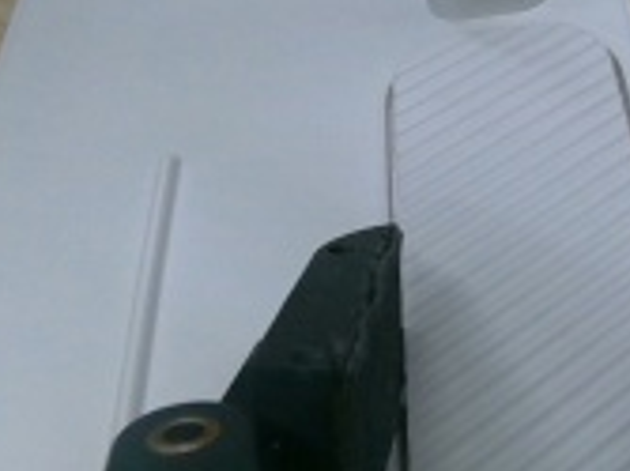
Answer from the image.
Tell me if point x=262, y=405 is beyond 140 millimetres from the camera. no
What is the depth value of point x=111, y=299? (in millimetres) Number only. 142
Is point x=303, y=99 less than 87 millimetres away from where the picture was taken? no
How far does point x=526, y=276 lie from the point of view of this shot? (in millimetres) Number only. 103
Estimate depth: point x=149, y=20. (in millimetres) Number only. 182
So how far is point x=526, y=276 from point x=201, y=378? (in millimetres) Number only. 43
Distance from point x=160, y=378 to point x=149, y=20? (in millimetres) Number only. 95
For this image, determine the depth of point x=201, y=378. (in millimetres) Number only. 110
